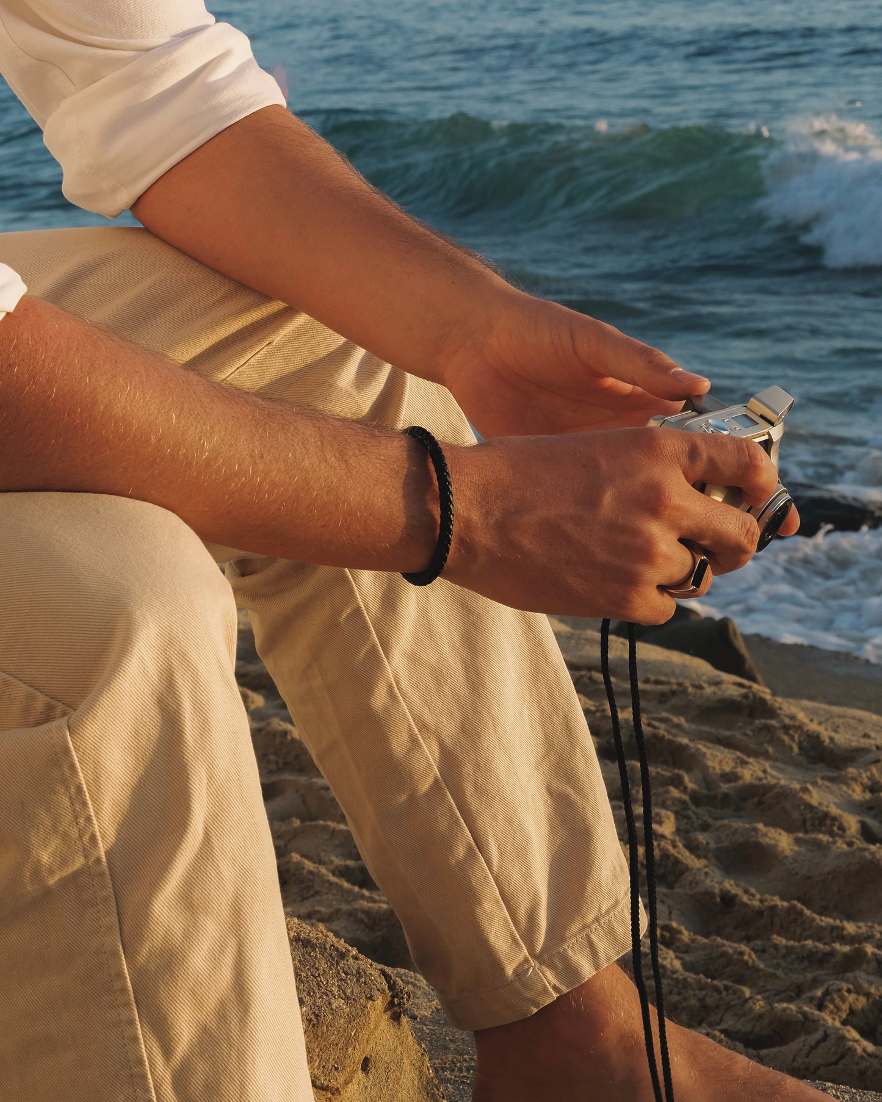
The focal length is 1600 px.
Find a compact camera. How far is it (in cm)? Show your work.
Location: (748, 428)
Opposite edges: (709, 395), (779, 529)
Size in pixels = sqrt((779 - 709)^2 + (529 - 395)^2) = 151 px
Real size: about 6.7 cm
Depth = focal length * real size / size in pixels = 1600 * 6.7 / 151 = 71.0 cm
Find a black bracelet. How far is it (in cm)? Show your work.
Location: (444, 505)
Opposite edges: (426, 429), (436, 578)
Size in pixels = sqrt((436 - 426)^2 + (578 - 429)^2) = 149 px
Real size: about 6.0 cm
Depth = focal length * real size / size in pixels = 1600 * 6.0 / 149 = 64.4 cm
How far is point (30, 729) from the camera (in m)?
0.530
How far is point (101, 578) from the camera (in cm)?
54.6
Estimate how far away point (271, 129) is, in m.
0.815
